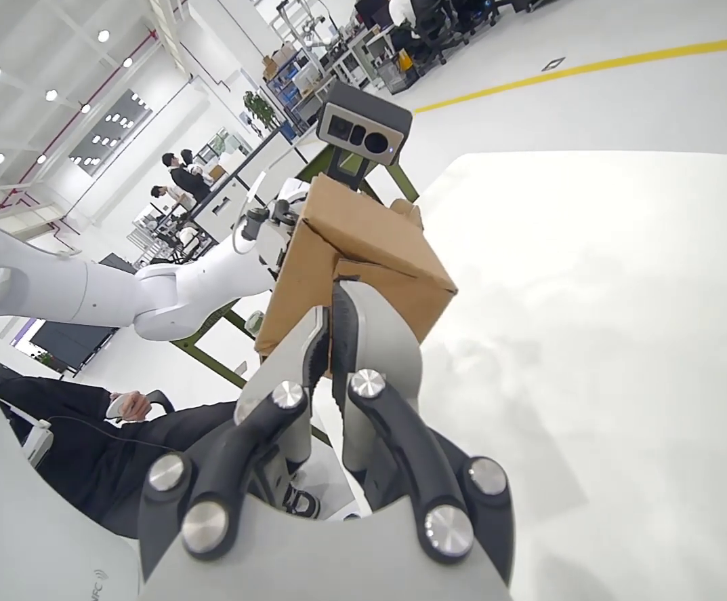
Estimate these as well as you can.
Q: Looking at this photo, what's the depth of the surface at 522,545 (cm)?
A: 27.6 cm.
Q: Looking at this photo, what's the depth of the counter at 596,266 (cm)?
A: 39.2 cm.
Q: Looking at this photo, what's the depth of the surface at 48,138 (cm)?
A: 483.5 cm.
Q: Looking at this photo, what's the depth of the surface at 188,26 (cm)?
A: 515.3 cm.
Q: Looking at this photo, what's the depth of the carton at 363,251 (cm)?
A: 15.0 cm.
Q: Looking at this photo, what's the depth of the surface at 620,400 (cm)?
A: 29.9 cm.
